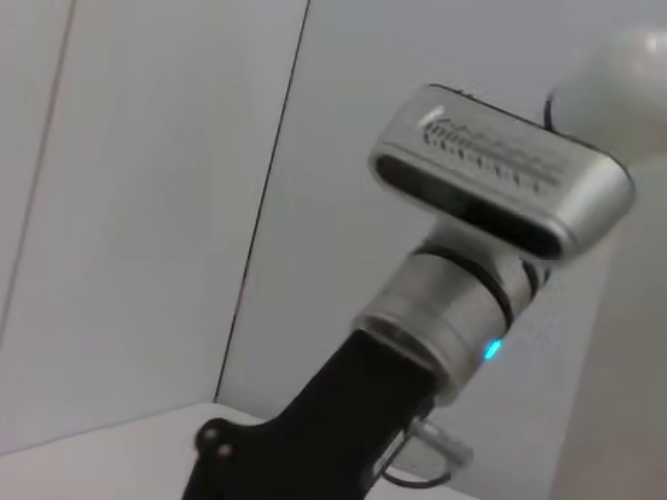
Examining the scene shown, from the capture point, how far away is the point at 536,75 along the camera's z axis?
92.3 cm

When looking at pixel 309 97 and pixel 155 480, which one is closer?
pixel 155 480

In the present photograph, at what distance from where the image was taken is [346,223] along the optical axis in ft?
3.21

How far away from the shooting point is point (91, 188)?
2.287ft

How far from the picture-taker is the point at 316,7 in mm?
976

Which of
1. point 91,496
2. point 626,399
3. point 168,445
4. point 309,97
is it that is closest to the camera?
point 91,496

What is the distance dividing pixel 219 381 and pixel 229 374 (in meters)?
0.02

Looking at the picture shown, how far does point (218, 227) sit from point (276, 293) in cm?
12.5

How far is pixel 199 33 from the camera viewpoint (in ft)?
2.58

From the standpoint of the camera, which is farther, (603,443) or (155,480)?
(603,443)

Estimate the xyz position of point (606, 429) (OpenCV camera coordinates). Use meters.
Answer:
(0.432, 0.286, 1.420)

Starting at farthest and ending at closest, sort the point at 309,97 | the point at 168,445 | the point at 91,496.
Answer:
the point at 309,97, the point at 168,445, the point at 91,496

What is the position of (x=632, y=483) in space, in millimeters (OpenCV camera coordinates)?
(470, 370, 1416)

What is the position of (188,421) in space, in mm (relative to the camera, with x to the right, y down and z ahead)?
(-153, 182, 913)

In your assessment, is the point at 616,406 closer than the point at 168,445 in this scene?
No

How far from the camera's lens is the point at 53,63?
61.8 cm

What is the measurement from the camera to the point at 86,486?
0.67 meters

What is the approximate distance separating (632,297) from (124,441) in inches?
35.61

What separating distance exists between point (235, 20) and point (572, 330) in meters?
0.47

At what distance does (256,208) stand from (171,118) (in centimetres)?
23.5

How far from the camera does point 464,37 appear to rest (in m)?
0.94

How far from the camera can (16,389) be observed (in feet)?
2.22

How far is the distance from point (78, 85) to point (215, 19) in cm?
19.9
